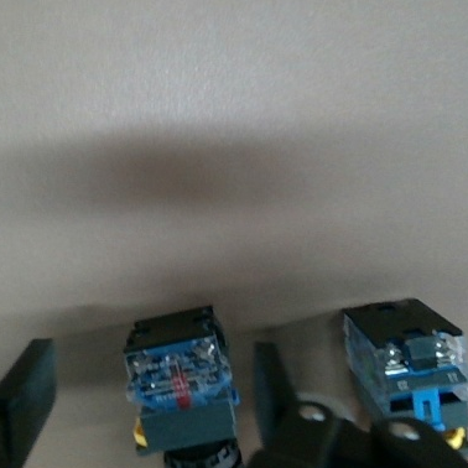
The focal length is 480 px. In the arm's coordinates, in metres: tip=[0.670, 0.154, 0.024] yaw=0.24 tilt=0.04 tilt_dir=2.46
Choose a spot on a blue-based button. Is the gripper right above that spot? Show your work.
Blue-based button: pixel (177, 378)
Where the gripper would land: (157, 364)
Error right in the image ≈ 0.007 m
Error up in the image ≈ -0.004 m
Image right, in the arm's axes = (cos(yaw), sin(yaw)) = (cos(0.24), sin(0.24)) = (0.971, 0.238)
Image up, in the arm's axes = (-sin(yaw), cos(yaw)) = (-0.238, 0.971)
Move = error right × image right + error up × image up = 0.007 × (0.971, 0.238) + (-0.004) × (-0.238, 0.971) = (0.008, -0.002) m
Target = tip + move = (0.670, 0.154) + (0.008, -0.002) = (0.678, 0.152) m
Distance to move = √(0.008² + (-0.002)²) = 0.008 m
Lined up (within 0.02 m)? 0.008 < 0.02, so yes
